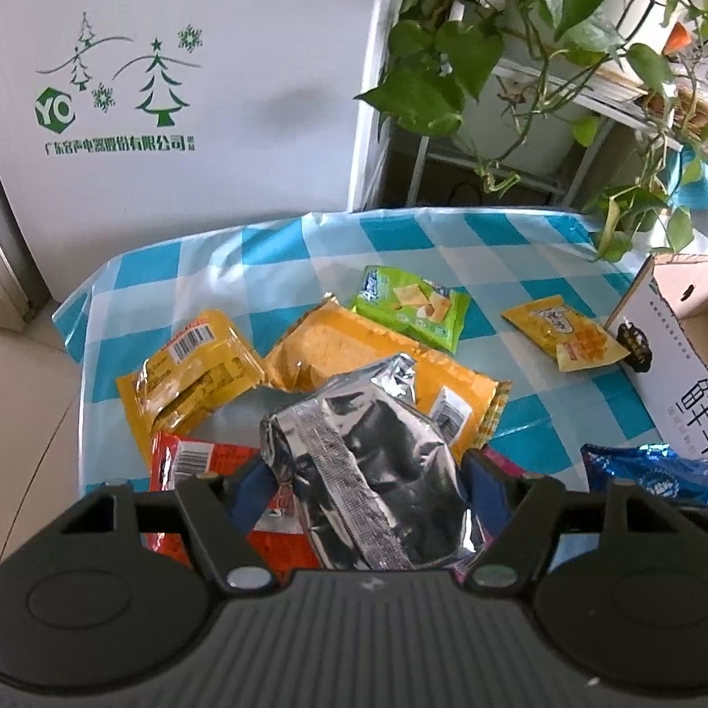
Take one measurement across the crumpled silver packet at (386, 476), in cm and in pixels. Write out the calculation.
Physical size ≈ 5.1 cm
Edges: (300, 524), (446, 444)
Apparent size = √((446 − 300)² + (524 − 444)²) = 166 px
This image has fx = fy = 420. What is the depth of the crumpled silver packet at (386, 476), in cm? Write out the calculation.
Depth = focal length × physical size / apparent size = 420 × 5.1 / 166 = 12.9 cm
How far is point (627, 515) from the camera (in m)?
0.078
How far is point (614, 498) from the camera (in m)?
0.079
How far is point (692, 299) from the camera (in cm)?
29.9
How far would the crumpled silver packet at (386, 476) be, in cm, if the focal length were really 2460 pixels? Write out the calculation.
Depth = focal length × physical size / apparent size = 2460 × 5.1 / 166 = 75.6 cm
